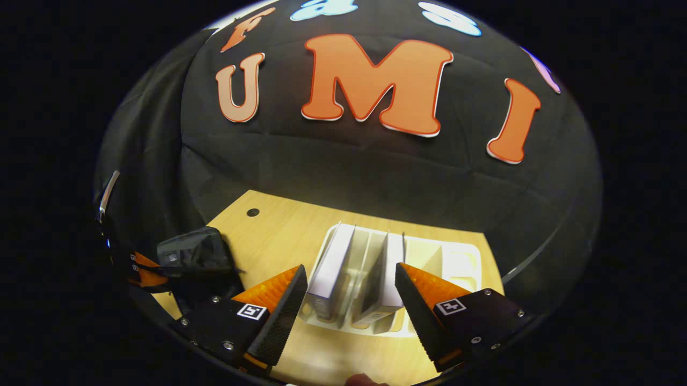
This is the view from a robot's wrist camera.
> From where the camera is, is the bookshelf at 461,262 the more distant one compared to pixel 351,210? Yes or no?
No.
> Please report the distance between the lens and pixel 406,120. (Unit: meters)
0.370
> Estimate how far the bookshelf at 461,262 lies from pixel 406,120 in the physical scene. (Unit: meters)
0.400
> Tell me how far into the scene pixel 268,232 sits, measured from the camera. (Unit: meters)
0.544
